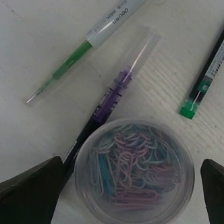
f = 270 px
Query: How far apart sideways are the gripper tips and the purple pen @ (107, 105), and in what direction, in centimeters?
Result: left 1.6 centimeters
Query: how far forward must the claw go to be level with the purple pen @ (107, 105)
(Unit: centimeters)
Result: 3.9 centimeters
